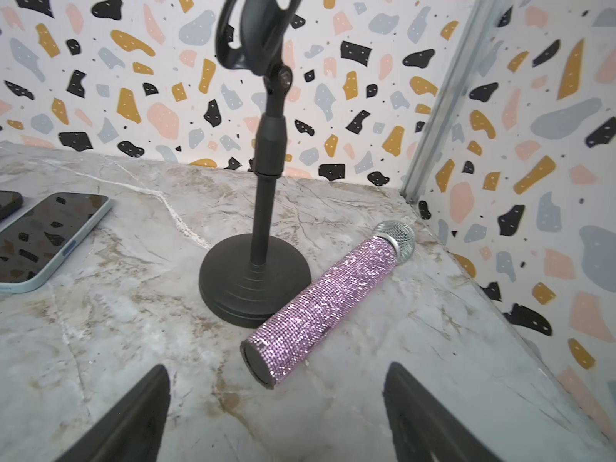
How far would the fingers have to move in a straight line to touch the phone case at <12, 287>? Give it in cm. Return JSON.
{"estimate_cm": 26.1}

